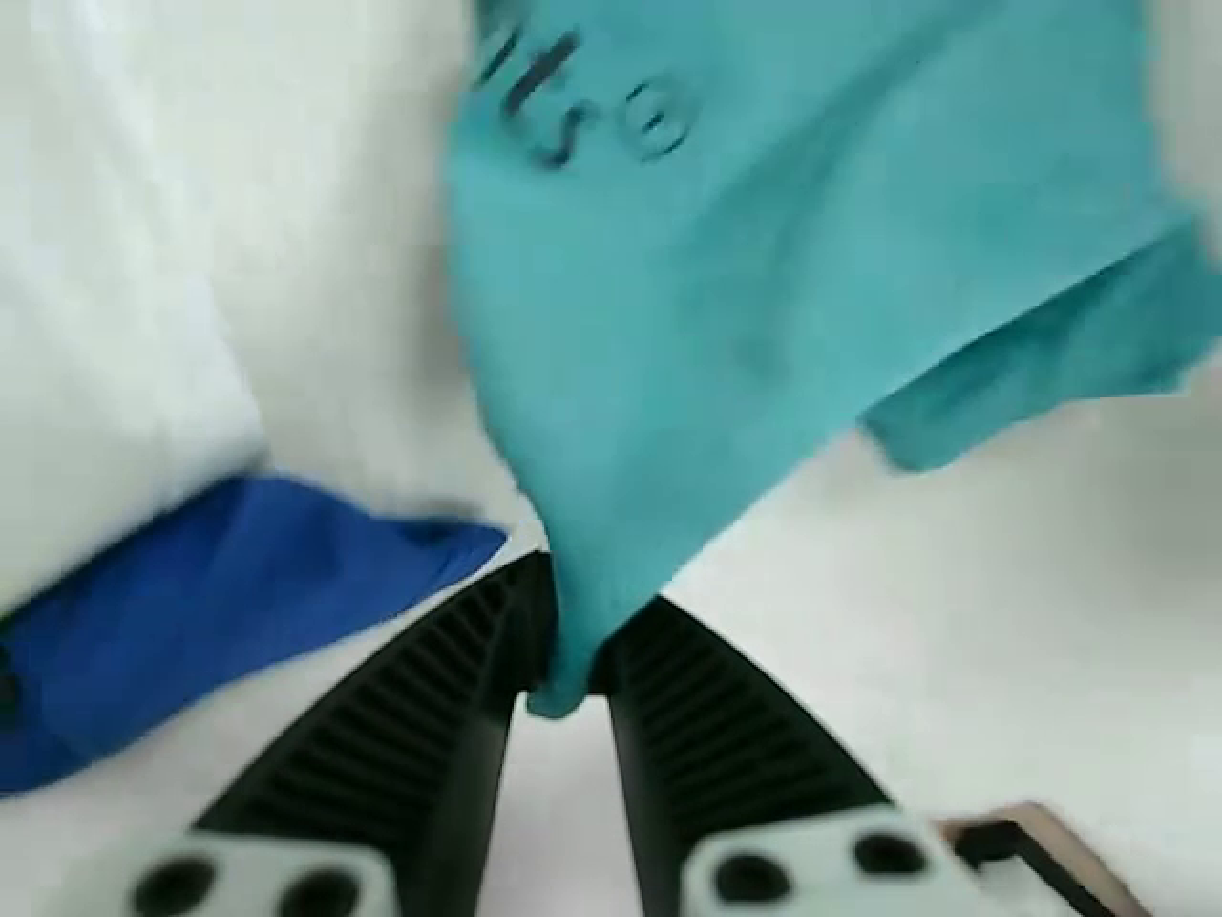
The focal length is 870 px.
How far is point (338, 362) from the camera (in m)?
0.20
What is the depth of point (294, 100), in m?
0.18
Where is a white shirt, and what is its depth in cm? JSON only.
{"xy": [94, 363], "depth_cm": 20.3}
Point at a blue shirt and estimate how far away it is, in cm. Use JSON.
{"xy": [170, 614], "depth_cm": 18.1}
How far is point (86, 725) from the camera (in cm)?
18.7
